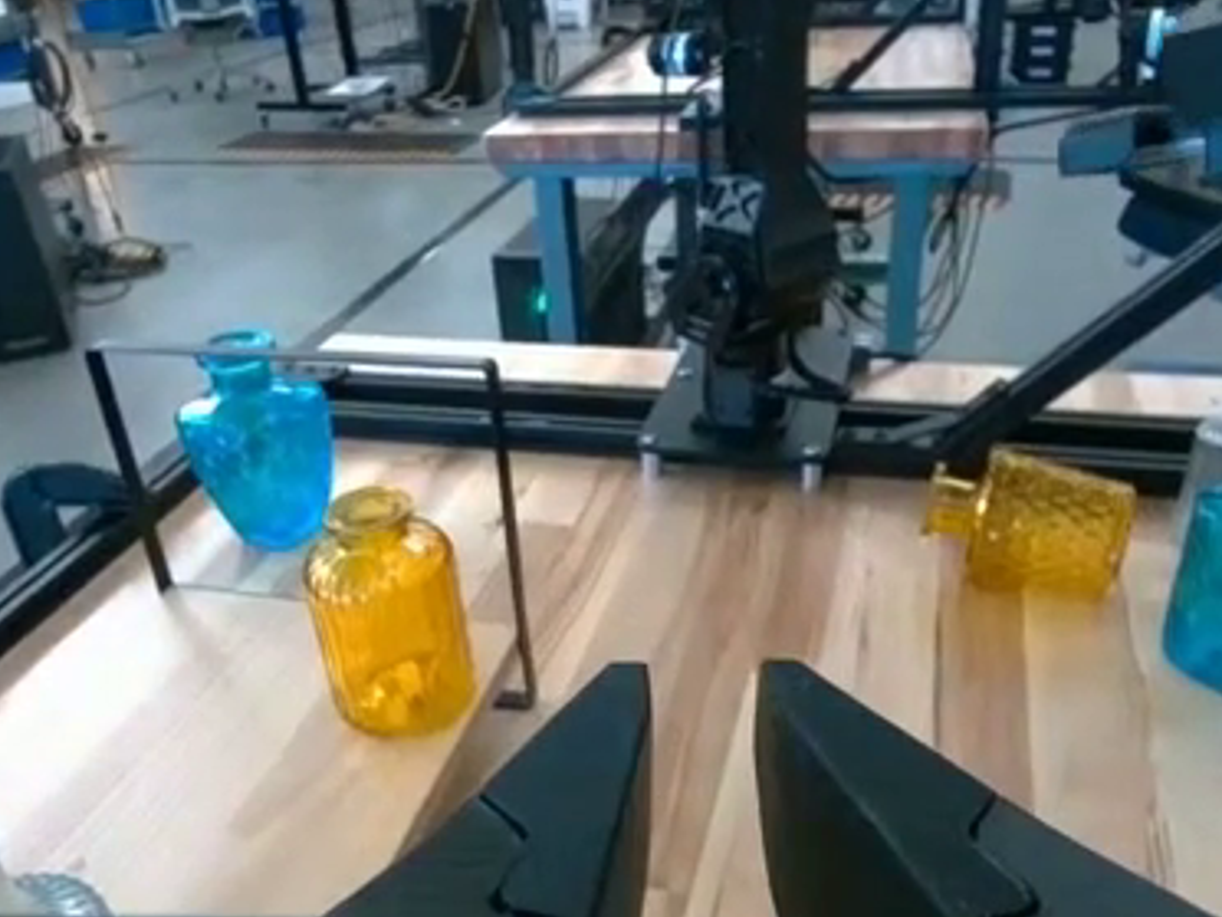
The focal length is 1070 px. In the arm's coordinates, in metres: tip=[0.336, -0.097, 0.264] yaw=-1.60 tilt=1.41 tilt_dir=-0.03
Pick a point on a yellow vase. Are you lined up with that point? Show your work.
Yellow vase: at (382, 566)
Where the gripper would land if lowered straight down: below the picture
Error right in the picture ~ -0.110 m
Error up in the picture ~ 0.272 m
Picture right, in the arm's axes = (cos(yaw), sin(yaw)) = (cos(-1.60), sin(-1.60)) = (-0.029, -1.000)
Picture up, in the arm's axes = (-sin(yaw), cos(yaw)) = (1.000, -0.029)
Move = error right * picture right + error up * picture up = -0.110 * (-0.029, -1.000) + 0.272 * (1.000, -0.029) = (0.275, 0.102) m
Target = tip + move = (0.336, -0.097) + (0.275, 0.102) = (0.611, 0.005) m
Length of the move = sqrt(0.275**2 + 0.102**2) = 0.293 m
Lined up (within 0.02 m)? 0.293 >= 0.02, so no
